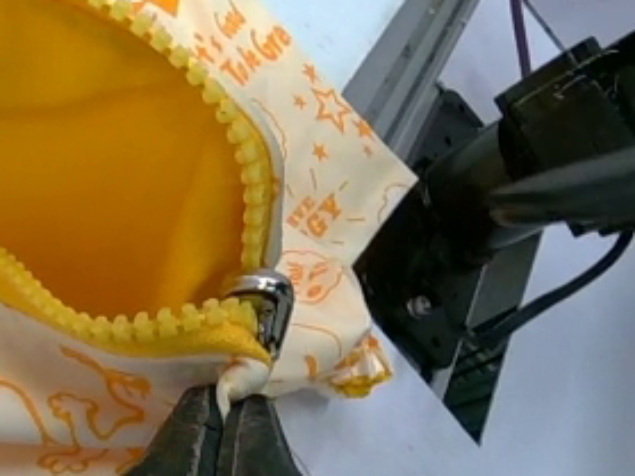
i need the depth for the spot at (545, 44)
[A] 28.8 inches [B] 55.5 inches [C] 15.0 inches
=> A
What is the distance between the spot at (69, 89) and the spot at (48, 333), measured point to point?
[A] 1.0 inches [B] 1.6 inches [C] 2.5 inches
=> B
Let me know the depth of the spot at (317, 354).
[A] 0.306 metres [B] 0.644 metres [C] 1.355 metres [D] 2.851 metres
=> A
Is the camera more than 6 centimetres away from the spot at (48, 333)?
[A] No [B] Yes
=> B
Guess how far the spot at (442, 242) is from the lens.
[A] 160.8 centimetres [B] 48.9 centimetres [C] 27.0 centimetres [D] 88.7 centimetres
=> B
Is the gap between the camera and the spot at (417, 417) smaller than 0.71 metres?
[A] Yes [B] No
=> A
